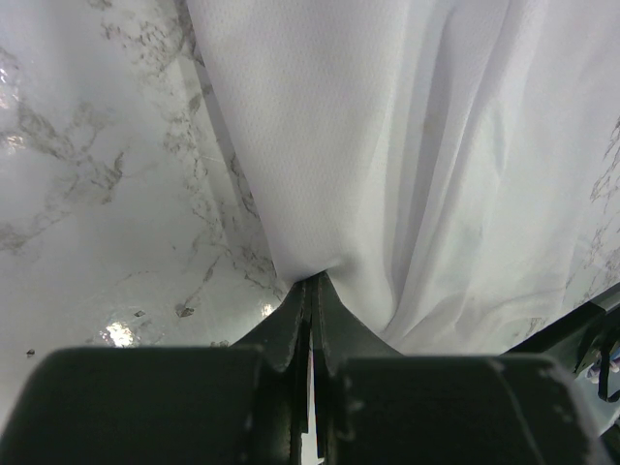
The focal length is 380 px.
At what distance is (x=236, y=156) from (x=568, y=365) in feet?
1.438

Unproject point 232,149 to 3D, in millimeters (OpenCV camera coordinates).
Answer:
(-24, -25, 111)

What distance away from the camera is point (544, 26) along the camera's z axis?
0.479ft

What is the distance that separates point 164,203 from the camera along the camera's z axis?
0.109 meters

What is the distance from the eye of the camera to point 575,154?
201 mm

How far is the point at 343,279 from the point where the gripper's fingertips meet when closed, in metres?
0.013

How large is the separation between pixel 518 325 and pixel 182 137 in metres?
0.282

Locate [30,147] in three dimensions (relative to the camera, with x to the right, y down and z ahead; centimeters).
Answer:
(-6.6, -2.0, 8.7)

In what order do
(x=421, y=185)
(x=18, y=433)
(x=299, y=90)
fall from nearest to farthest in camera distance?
1. (x=18, y=433)
2. (x=299, y=90)
3. (x=421, y=185)

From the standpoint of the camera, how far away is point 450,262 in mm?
182

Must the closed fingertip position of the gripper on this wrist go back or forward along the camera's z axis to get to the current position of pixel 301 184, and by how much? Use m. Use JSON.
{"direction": "back", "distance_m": 0.033}

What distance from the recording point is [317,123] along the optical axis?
0.112 meters

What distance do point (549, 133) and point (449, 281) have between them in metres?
0.087

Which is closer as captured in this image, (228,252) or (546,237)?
(228,252)

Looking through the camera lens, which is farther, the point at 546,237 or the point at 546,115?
the point at 546,237

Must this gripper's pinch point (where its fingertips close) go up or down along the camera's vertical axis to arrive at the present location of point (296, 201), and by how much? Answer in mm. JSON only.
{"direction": "up", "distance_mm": 29}

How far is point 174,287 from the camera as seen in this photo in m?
0.124

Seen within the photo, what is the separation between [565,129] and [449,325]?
4.70 inches

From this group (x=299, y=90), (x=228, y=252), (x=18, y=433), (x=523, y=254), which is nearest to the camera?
(x=18, y=433)

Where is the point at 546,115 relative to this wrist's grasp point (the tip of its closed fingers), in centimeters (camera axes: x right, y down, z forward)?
(10.9, -7.4, 2.5)

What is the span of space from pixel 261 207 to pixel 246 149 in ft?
0.064

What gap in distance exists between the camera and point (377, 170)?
0.457 ft

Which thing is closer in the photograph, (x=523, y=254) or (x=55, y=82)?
(x=55, y=82)

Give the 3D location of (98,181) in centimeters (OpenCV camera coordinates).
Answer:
(-5.6, -1.4, 9.8)

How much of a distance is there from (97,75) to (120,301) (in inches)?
2.61

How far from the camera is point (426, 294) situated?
0.184 metres

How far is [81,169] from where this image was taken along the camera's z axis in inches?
3.72
